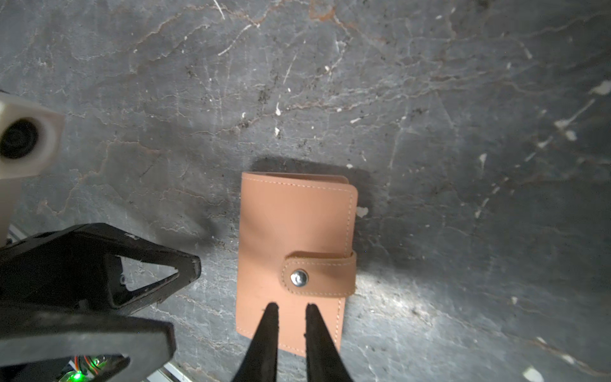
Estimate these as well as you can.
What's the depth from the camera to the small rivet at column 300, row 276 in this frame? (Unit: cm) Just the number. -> 12.2
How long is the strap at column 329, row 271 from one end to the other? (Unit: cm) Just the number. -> 4.4
